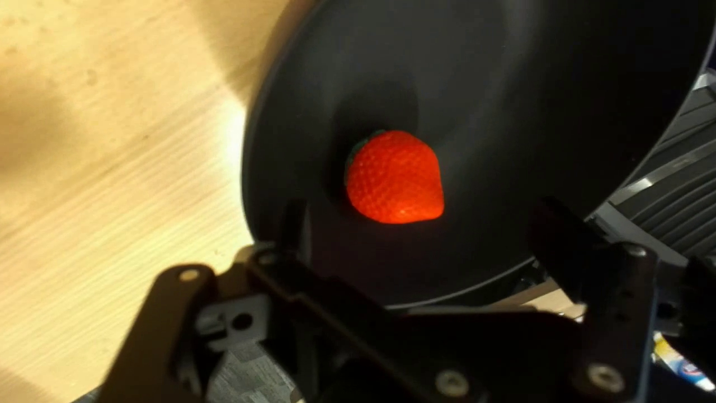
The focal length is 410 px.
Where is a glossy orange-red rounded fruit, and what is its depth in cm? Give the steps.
Pixel: (394, 186)
Endpoints: (346, 184), (439, 170)
Size in the image = √((439 − 346)² + (184 − 170)²) = 94 px
True size ≈ 4.2 cm
Distance = focal length × true size ÷ size in the image = 410 × 4.2 ÷ 94 = 18.3 cm
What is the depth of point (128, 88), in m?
0.149
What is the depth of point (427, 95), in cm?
19.1
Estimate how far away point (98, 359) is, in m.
0.247
